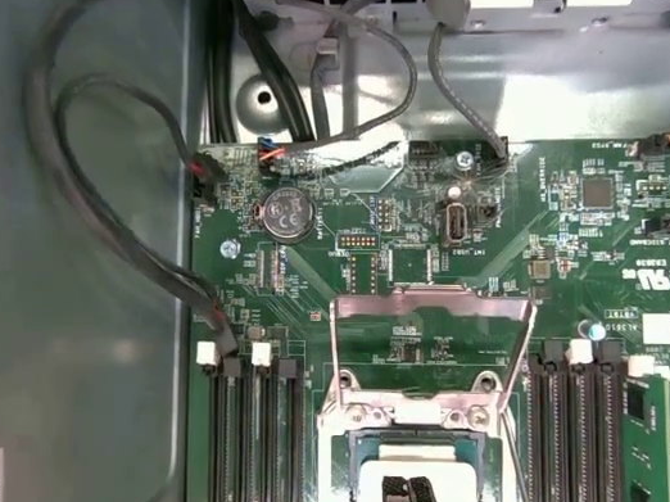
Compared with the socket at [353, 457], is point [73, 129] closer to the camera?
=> Yes
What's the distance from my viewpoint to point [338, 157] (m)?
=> 0.209 m
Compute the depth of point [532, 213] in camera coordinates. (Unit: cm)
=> 20.1 cm
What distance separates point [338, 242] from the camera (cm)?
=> 20.6 cm
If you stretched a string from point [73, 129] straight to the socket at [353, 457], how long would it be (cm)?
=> 14.7 cm
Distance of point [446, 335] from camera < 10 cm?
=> No
